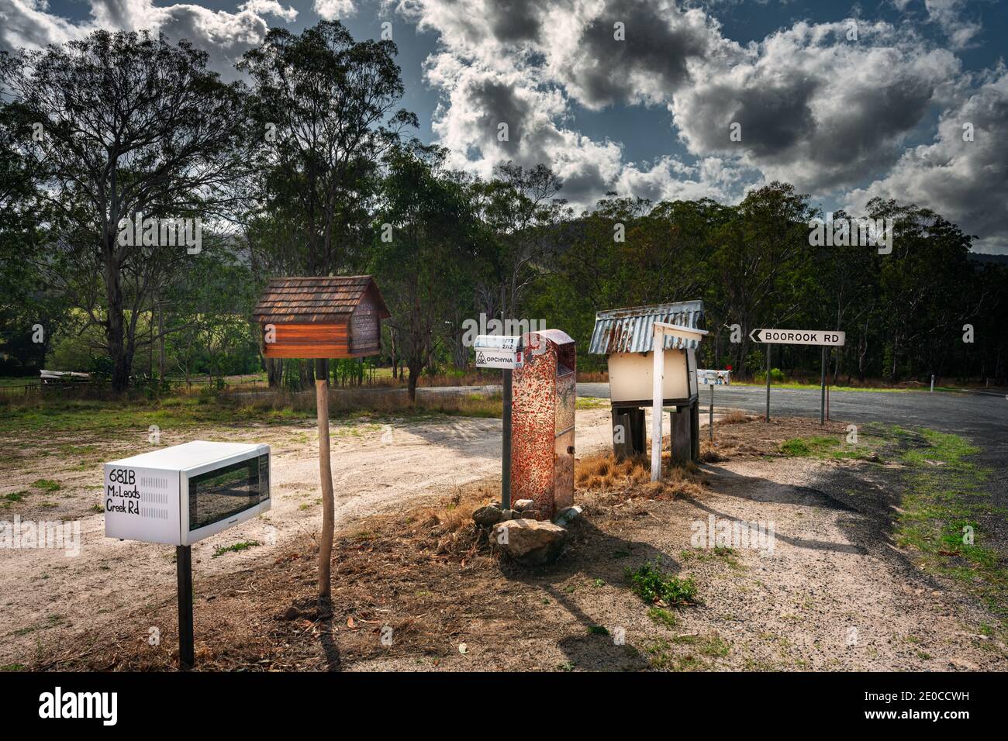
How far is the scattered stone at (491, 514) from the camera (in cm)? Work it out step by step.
Opposite edges: (474, 523), (501, 509)
Real size ≈ 37.8 cm
Size in the image = √((501 - 474)² + (523 - 509)²) = 30 px
Focal length ≈ 560 px
Distance from the camera = focal length × real size / size in the image = 560 × 37.8 / 30 = 705.6 cm
